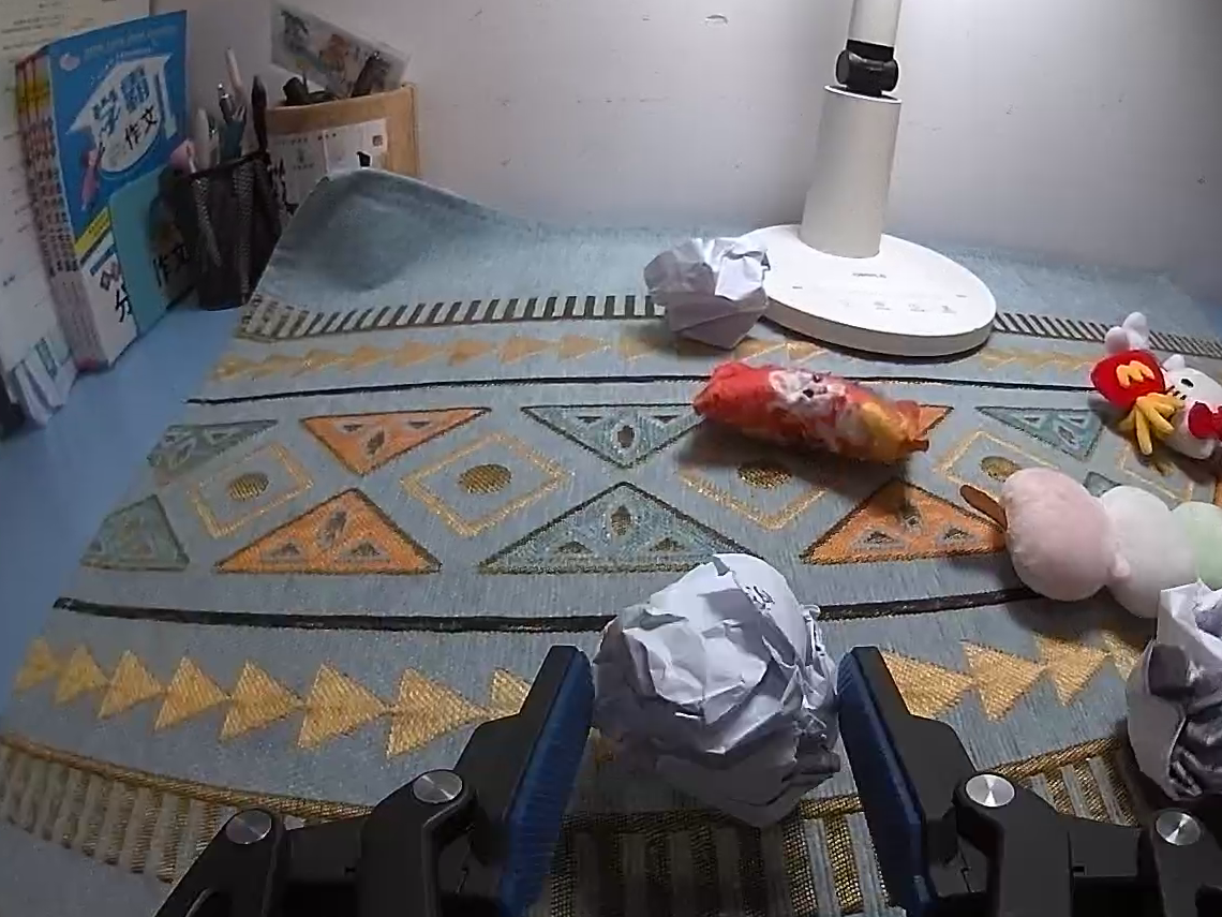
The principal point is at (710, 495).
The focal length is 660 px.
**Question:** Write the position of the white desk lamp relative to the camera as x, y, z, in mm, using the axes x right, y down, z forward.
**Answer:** (90, -105, 329)

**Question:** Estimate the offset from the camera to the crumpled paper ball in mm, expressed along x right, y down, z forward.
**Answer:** (1, 30, 102)

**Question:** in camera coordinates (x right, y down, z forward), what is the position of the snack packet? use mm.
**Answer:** (36, -28, 223)

